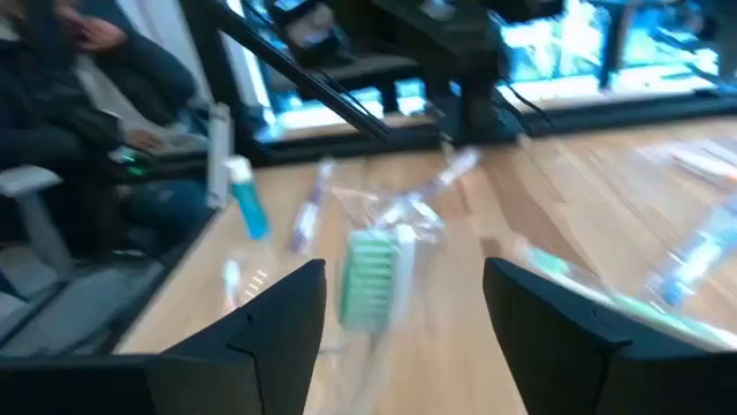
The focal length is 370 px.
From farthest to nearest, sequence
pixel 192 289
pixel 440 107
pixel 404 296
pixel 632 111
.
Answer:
pixel 440 107 → pixel 632 111 → pixel 192 289 → pixel 404 296

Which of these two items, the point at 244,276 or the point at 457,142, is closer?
the point at 244,276

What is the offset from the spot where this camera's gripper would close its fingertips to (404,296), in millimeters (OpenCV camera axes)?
(15, 57, 206)

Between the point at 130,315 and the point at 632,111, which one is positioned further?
the point at 632,111

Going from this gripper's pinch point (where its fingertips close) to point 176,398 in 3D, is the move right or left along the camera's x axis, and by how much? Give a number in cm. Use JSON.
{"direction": "left", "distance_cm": 3.1}

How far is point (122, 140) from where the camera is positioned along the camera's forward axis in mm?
610

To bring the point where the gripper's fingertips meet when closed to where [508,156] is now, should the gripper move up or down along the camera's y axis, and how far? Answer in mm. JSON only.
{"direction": "up", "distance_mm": 88}

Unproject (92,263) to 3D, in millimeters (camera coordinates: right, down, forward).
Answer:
(-845, 168, 1102)

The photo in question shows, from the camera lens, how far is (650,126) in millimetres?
520

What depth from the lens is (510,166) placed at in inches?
18.92

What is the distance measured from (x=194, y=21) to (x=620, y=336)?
56.4 centimetres

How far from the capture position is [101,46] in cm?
116.2

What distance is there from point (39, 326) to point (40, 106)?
1602 mm

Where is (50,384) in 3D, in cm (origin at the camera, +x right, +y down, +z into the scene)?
(-3.0, 1.7, 3.4)

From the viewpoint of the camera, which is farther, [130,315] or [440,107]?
[440,107]

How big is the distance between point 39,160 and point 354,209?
3.106 ft

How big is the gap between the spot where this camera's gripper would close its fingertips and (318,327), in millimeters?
31

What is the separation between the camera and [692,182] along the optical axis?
1.282ft

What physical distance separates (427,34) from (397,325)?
0.679 ft

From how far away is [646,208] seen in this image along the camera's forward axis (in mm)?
367

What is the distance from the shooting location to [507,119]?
1.787 ft

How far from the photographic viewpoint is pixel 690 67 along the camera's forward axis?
8.156 ft

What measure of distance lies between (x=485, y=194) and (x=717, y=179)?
0.239 meters

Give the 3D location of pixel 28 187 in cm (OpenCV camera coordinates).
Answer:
(-79.0, -4.5, 83.8)

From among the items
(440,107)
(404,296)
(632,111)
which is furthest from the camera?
(440,107)

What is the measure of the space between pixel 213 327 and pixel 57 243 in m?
1.294

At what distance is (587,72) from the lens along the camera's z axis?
302.5cm
